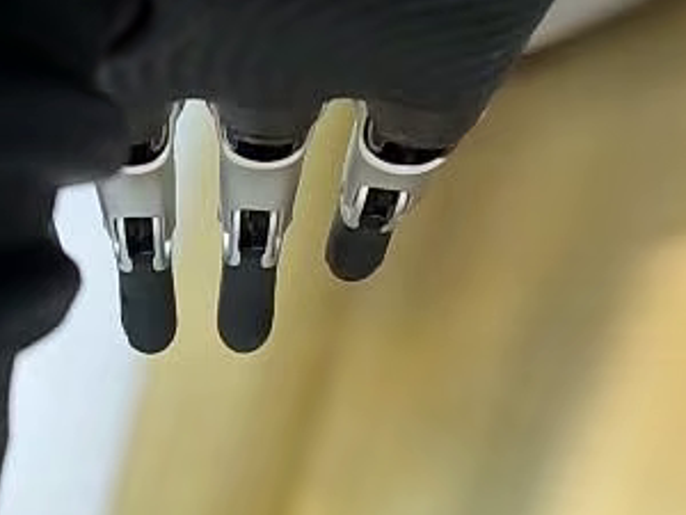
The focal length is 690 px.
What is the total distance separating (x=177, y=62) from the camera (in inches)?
2.82

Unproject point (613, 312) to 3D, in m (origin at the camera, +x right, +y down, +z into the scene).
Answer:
(0.069, 0.016, 0.198)

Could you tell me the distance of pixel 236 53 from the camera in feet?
0.239

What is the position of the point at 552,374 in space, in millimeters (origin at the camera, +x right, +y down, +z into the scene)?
(56, 33, 202)

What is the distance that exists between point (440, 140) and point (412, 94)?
0.029 metres

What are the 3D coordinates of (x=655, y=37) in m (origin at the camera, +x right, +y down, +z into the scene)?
(0.081, -0.057, 0.218)

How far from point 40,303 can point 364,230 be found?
0.340ft

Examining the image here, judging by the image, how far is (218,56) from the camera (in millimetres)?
73

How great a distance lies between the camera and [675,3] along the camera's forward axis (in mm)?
213

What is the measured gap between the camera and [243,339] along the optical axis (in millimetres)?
170

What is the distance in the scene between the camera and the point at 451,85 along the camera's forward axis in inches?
3.51

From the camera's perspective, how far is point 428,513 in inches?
8.07

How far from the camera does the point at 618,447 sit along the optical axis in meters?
0.184

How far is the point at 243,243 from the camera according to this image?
0.156 meters
